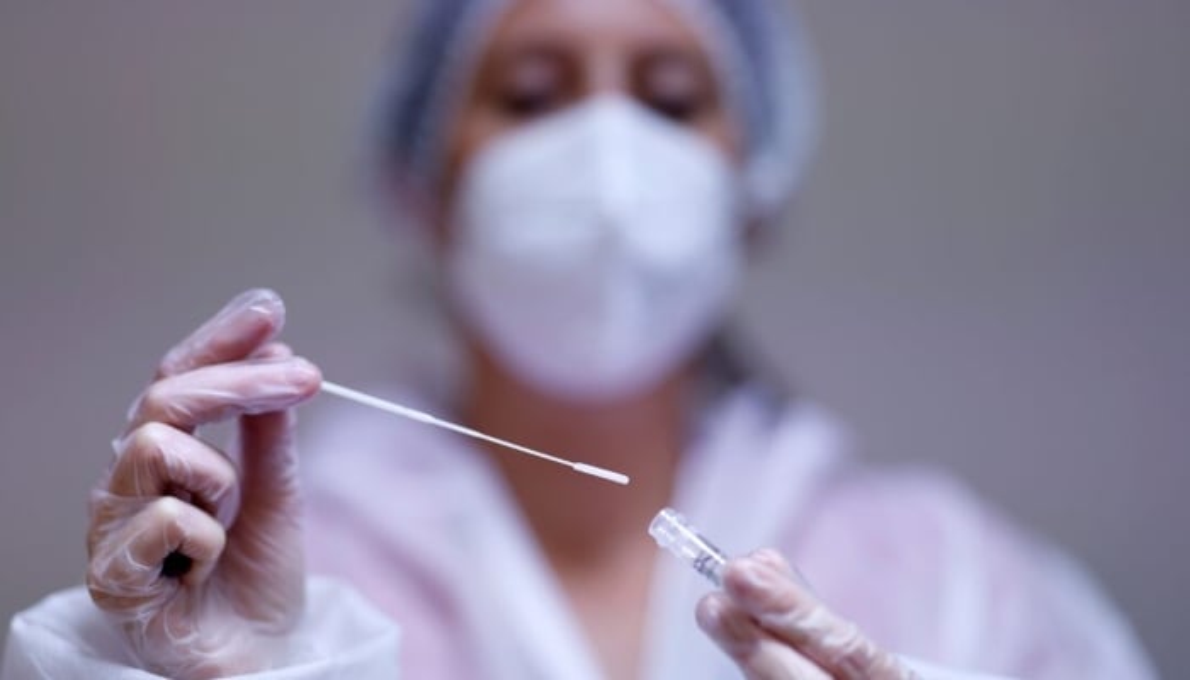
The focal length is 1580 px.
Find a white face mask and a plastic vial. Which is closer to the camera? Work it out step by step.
White face mask: pixel (594, 247), depth ~ 71.4 cm
Plastic vial: pixel (687, 544), depth ~ 53.1 cm
Compare the depths: 53.1 < 71.4
Answer: plastic vial
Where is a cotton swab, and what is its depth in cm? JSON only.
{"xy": [464, 432], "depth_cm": 54.3}
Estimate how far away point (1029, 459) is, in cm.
96.3
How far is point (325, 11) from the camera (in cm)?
97.0
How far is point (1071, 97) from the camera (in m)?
0.96
